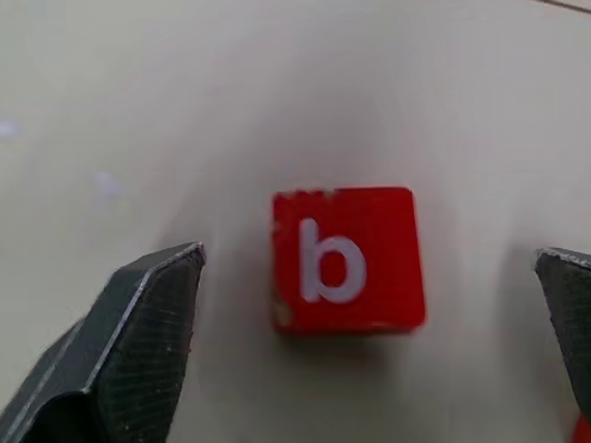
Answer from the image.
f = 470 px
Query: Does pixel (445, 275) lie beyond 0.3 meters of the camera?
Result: No
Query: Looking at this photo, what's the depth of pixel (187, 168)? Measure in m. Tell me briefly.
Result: Close to 0.113 meters.
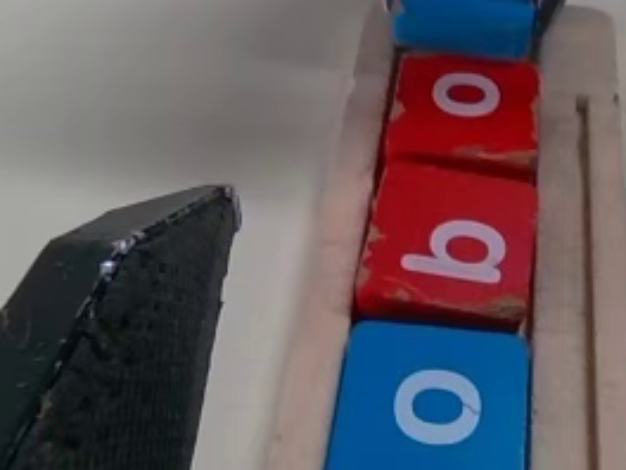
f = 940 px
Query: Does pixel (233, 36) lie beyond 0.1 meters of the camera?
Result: Yes
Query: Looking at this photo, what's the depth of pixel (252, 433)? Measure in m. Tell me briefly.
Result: Close to 0.163 meters.
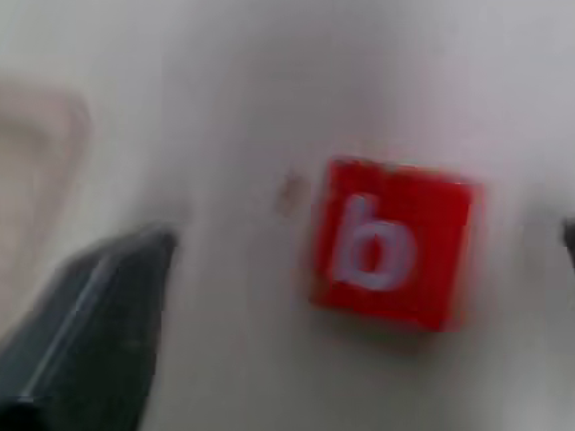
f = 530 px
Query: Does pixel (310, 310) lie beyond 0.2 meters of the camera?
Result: No
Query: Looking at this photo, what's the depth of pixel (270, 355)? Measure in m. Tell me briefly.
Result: Close to 0.109 meters.
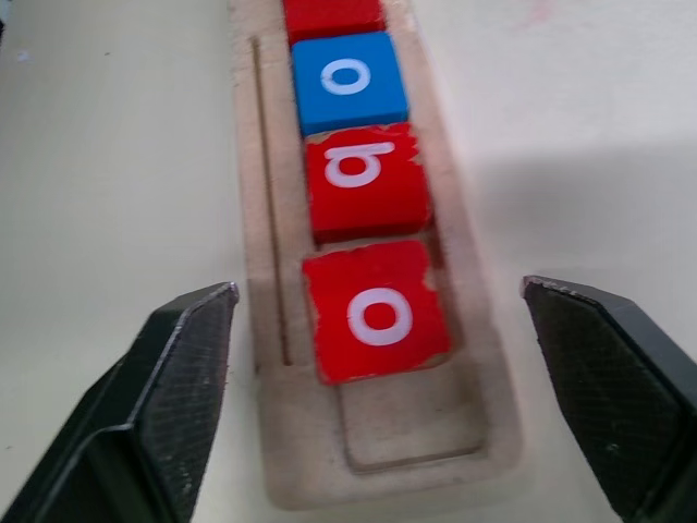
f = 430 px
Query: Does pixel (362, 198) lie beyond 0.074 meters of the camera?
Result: Yes
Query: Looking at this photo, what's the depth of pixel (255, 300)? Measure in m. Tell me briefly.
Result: Close to 0.111 meters.
